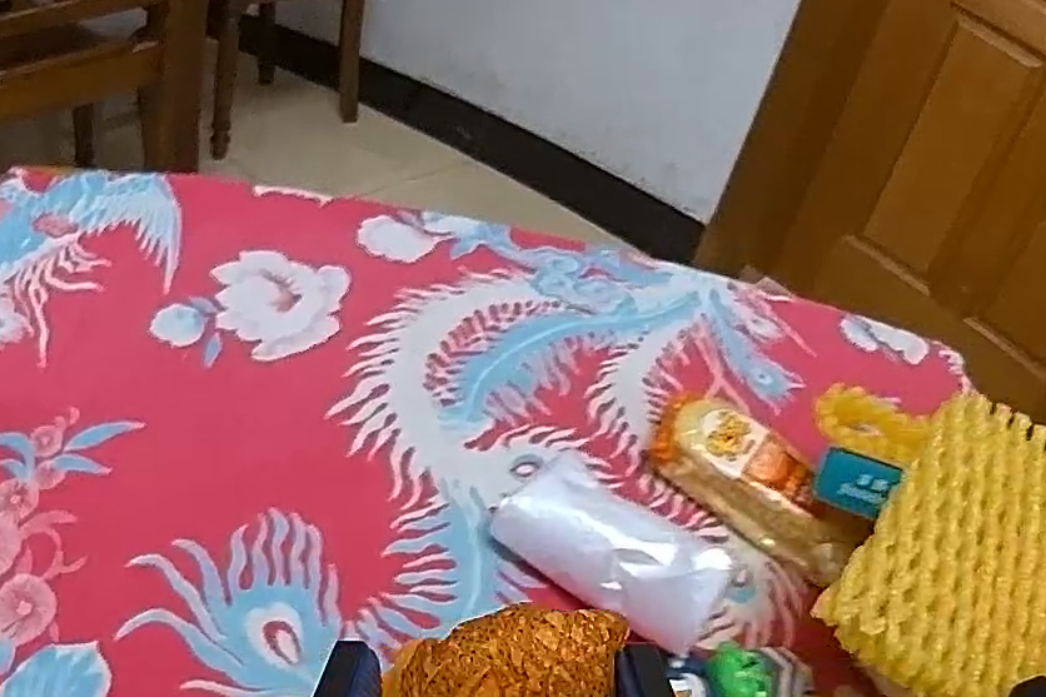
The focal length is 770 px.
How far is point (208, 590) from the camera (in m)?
0.207
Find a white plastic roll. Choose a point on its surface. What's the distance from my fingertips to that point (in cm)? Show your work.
Where the fingertips would meet: at (501, 666), depth: about 13.1 cm
White plastic roll: at (606, 548), depth: about 22.1 cm
Ahead = object depth - fingertip depth = 22.1 - 13.1 = 9.0 cm
Right of the fingertips: about 3.0 cm
Down from the fingertips: about -1.1 cm
Total distance = sqrt(ahead^2 + right^2 + down^2) = sqrt(9.0^2 + 3.0^2 + (-1.1)^2) = 9.6 cm
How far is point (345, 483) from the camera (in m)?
0.248
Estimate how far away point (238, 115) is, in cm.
167.4
